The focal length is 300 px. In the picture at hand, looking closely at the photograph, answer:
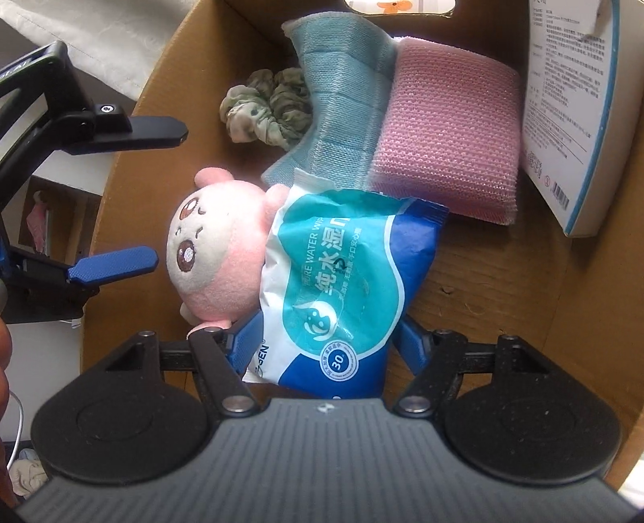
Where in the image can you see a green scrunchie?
[270, 107]

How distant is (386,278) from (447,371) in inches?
1.88

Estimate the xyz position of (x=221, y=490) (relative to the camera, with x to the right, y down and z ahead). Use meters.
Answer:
(-0.016, 0.037, 0.033)

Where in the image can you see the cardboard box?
(503, 282)

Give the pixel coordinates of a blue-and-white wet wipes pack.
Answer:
(342, 282)

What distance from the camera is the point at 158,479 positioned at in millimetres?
32

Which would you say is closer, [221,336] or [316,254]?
[221,336]

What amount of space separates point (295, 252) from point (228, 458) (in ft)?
0.29

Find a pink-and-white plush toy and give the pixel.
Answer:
(217, 250)

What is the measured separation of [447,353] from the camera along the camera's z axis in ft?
0.27

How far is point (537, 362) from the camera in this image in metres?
0.07

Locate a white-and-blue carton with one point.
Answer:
(576, 101)

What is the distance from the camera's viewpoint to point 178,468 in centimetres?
3.6

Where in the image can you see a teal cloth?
[342,89]

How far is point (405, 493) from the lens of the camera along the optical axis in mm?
34

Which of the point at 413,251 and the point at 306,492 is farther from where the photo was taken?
the point at 413,251

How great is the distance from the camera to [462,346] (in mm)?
85

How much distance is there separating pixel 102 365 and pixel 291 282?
8.0 cm

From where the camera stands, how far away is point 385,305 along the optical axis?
11.2 cm

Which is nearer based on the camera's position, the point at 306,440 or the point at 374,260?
the point at 306,440

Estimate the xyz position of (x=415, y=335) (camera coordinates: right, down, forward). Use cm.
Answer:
(3.1, 3.1, 10.1)

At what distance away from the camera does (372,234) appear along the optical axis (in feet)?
0.38
